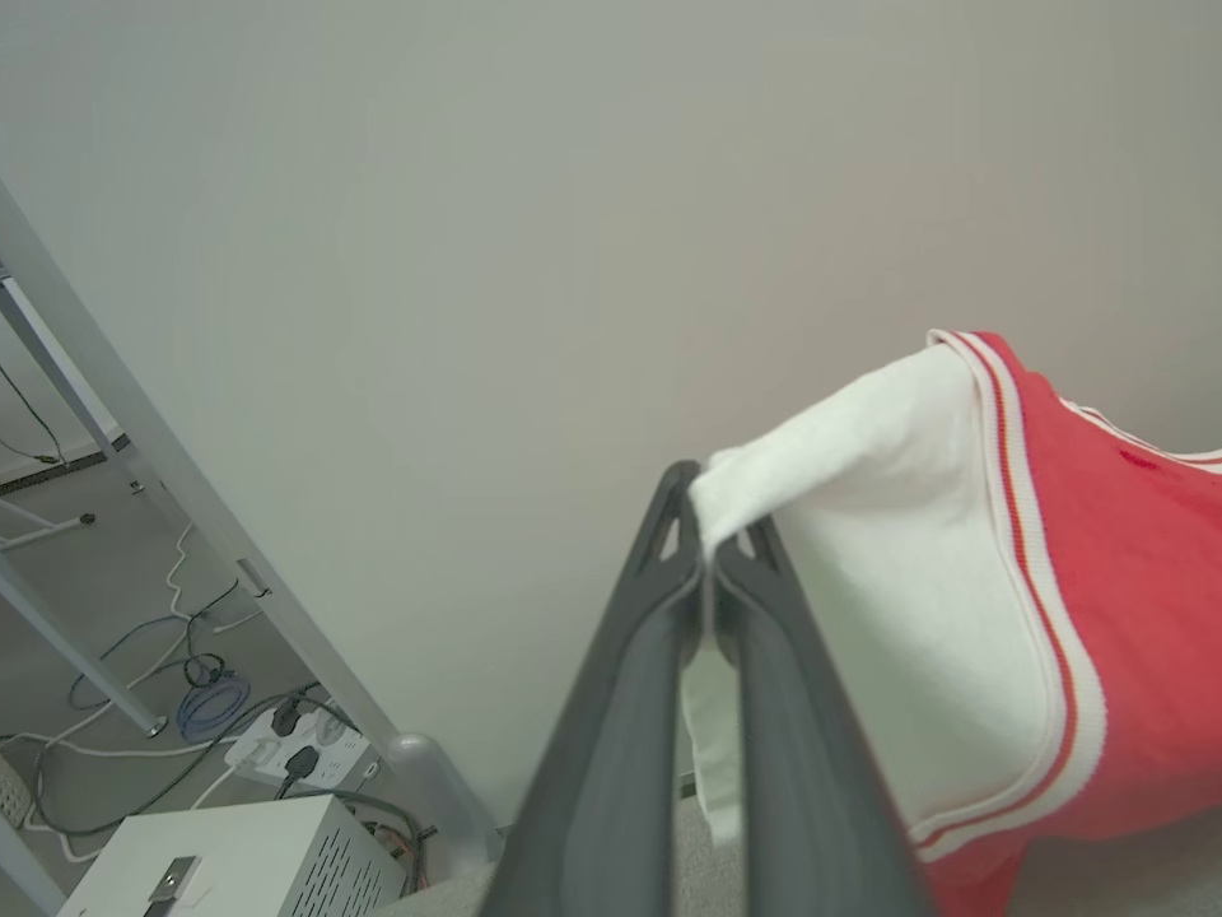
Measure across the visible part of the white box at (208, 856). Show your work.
Real span ≈ 27.8 cm
Endpoints: (99, 856), (390, 856)
Apparent span = 390 − 99 = 291 px
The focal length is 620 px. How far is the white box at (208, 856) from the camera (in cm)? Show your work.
Distance from the camera = focal length × real span / apparent span = 620 × 27.8 / 291 = 59.2 cm
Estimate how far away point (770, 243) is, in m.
0.370
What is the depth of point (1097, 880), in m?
0.236
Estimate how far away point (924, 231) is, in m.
0.379
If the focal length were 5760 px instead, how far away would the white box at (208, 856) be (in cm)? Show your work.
Distance from the camera = focal length × real span / apparent span = 5760 × 27.8 / 291 = 550.3 cm
